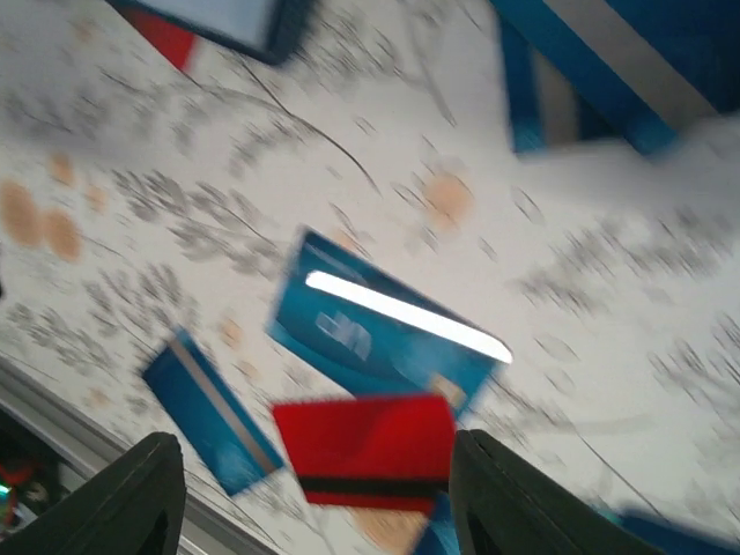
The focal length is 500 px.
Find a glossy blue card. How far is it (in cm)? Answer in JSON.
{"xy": [237, 453], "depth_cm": 25.0}
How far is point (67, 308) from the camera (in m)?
0.291
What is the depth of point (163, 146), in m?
0.213
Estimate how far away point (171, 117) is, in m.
0.206
